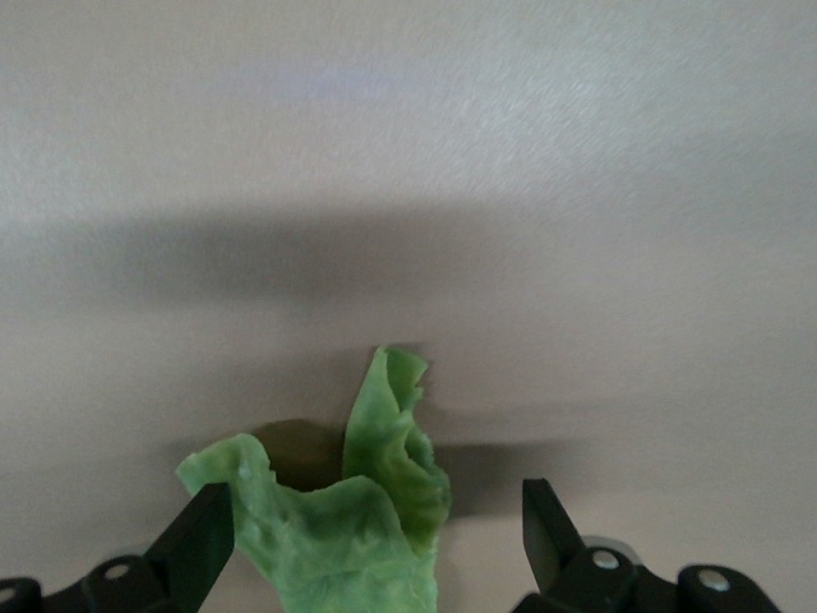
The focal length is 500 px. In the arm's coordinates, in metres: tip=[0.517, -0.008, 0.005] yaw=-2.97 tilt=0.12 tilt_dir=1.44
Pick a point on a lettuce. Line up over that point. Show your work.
Lettuce: pixel (350, 545)
Where the gripper would land: (378, 488)
Gap right in the picture ≈ -0.009 m
Gap up in the picture ≈ -0.016 m
Picture right, in the arm's axes = (cos(yaw), sin(yaw)) = (cos(-2.97), sin(-2.97)) = (-0.985, -0.171)
Picture up, in the arm's axes = (-sin(yaw), cos(yaw)) = (0.171, -0.985)
Move = gap right × picture right + gap up × picture up = -0.009 × (-0.985, -0.171) + (-0.016) × (0.171, -0.985) = (0.006, 0.017) m
New position = tip + move = (0.517, -0.008) + (0.006, 0.017) = (0.523, 0.009) m
Length of the move = √(0.006² + 0.017²) = 0.018 m
Lined up already (within 0.02 m)? 0.018 < 0.02, so yes
